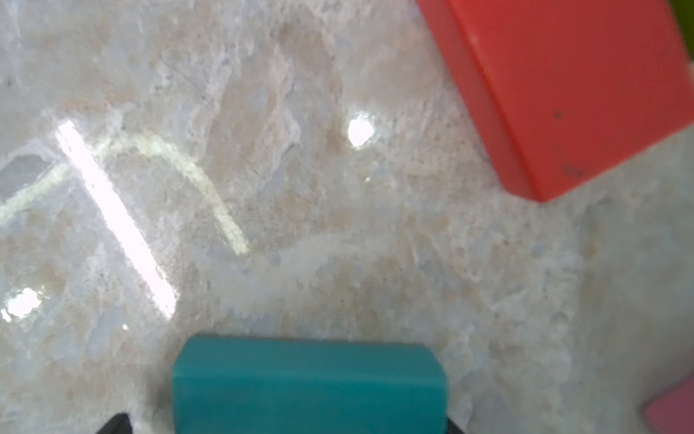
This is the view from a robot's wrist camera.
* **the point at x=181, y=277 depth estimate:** 9 cm.
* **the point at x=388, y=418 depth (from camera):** 8 cm.
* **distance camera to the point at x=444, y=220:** 9 cm.
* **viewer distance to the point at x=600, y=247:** 10 cm.
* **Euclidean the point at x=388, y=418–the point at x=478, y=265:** 4 cm.
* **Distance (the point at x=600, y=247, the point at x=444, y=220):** 4 cm.
